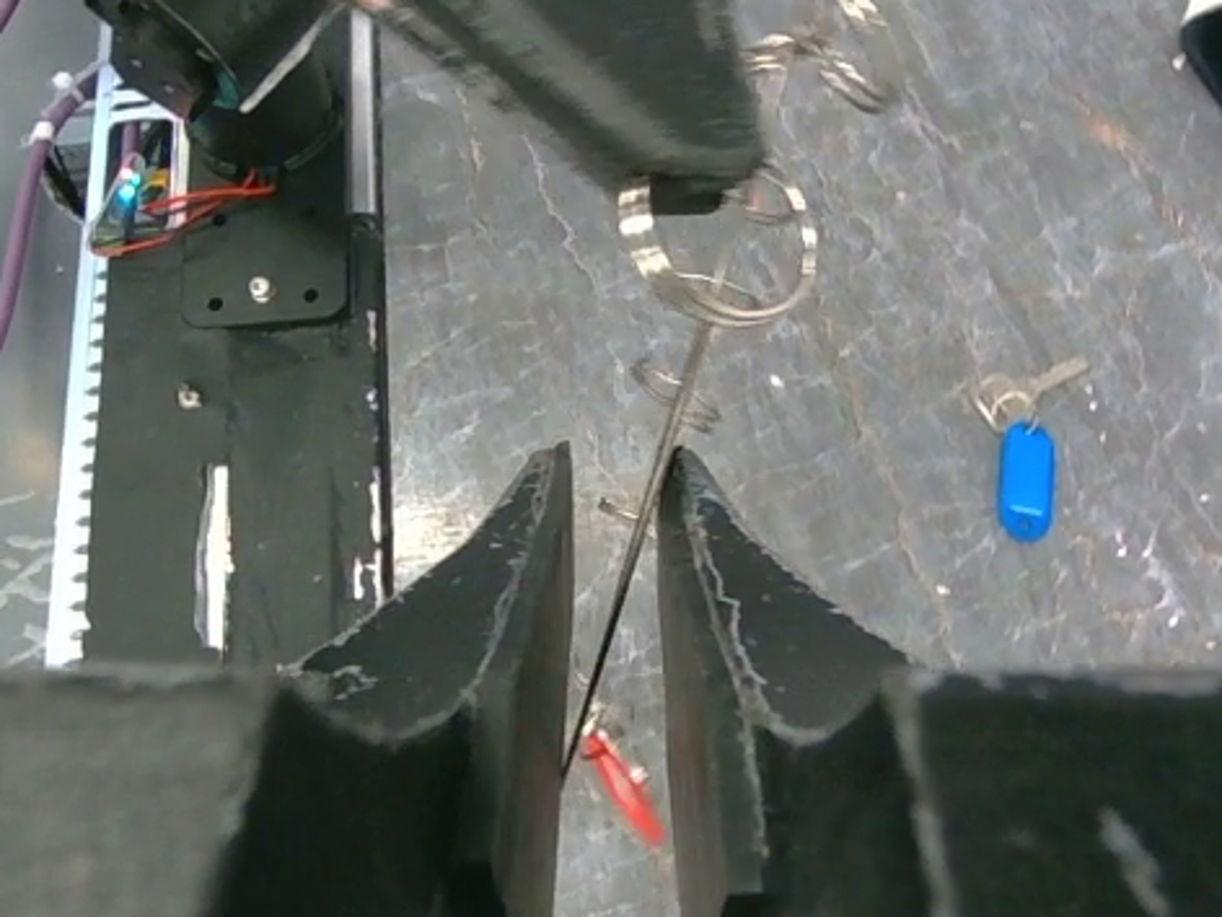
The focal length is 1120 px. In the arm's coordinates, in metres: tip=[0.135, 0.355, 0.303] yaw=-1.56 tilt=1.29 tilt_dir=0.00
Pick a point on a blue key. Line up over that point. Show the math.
Blue key: at (1021, 477)
Going straight down, the gripper lands at: (609, 699)
Offset right in the image ≈ 0.163 m
Offset up in the image ≈ 0.083 m
Image right, in the arm's axes = (cos(yaw), sin(yaw)) = (cos(-1.56), sin(-1.56)) = (0.011, -1.000)
Image up, in the arm's axes = (-sin(yaw), cos(yaw)) = (1.000, 0.011)
Move = offset right × image right + offset up × image up = 0.163 × (0.011, -1.000) + 0.083 × (1.000, 0.011) = (0.085, -0.162) m
Goal = tip + move = (0.135, 0.355) + (0.085, -0.162) = (0.220, 0.193) m
Length of the move = √(0.085² + (-0.162)²) = 0.183 m
Lined up before the move (within 0.02 m)? 0.183 ≥ 0.02, so no
